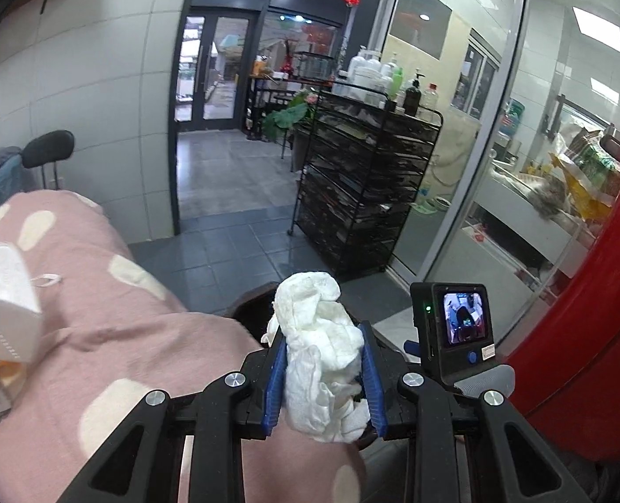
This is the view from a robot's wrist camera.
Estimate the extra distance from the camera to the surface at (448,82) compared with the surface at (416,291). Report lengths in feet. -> 4.4
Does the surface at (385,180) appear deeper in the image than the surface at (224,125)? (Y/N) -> N
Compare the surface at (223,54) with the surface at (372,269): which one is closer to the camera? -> surface at (372,269)
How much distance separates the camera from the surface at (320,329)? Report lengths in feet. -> 0.4
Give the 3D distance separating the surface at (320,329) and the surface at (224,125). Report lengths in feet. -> 15.1
